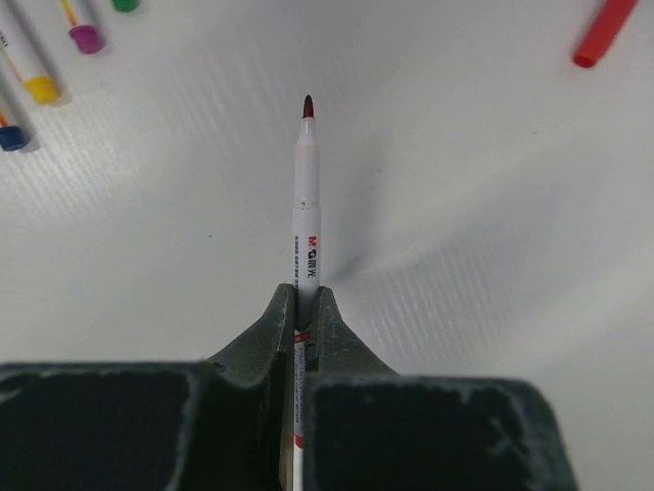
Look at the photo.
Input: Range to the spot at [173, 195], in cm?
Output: 18.0 centimetres
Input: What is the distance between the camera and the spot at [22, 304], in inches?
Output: 7.1 inches
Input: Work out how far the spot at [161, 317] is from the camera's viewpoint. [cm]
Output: 18.8 centimetres
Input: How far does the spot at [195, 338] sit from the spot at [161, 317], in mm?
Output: 18 millimetres
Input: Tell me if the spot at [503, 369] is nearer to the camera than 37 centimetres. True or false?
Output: True
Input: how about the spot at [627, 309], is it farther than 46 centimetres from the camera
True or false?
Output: False
